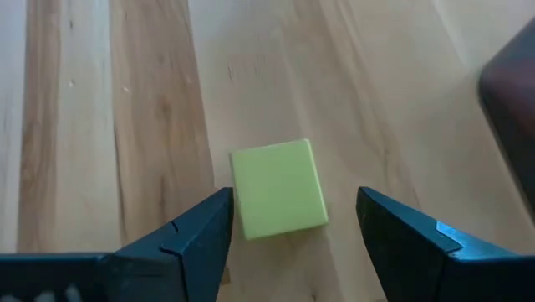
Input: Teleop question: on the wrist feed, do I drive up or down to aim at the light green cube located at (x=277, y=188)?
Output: Up.
